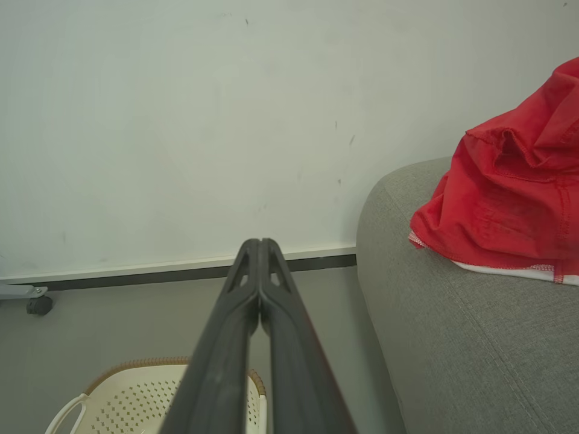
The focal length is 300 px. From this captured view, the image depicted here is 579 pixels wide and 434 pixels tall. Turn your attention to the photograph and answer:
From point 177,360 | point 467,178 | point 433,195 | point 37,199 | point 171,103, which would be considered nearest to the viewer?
point 467,178

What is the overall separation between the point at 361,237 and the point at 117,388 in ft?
1.64

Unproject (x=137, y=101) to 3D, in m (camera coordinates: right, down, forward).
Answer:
(-0.312, -0.239, 0.590)

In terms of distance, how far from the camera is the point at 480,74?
57.0cm

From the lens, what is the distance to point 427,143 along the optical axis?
2.073ft

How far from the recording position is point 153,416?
47.8 centimetres

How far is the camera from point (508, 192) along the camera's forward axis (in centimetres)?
26.9

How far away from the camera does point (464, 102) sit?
59.3 cm

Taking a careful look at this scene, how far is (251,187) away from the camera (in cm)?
67.9

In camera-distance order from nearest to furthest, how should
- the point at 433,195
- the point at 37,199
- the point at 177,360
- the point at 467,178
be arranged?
1. the point at 467,178
2. the point at 433,195
3. the point at 177,360
4. the point at 37,199

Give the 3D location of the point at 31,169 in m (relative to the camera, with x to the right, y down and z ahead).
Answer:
(-0.625, -0.118, 0.654)

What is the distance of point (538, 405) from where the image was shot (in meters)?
0.19

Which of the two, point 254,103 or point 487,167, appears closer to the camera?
point 487,167

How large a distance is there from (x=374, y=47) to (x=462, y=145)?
12.75 inches

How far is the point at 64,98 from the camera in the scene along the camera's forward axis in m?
0.58

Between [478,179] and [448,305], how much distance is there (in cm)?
12.4

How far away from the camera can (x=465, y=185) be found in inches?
11.56

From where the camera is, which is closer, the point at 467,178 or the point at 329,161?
the point at 467,178

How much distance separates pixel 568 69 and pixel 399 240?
0.774ft

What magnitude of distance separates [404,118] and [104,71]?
0.61m

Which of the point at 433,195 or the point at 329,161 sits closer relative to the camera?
the point at 433,195

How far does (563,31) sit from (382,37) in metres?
0.32

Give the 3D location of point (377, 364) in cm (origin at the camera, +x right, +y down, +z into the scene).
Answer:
(16.9, 28.2, 54.3)
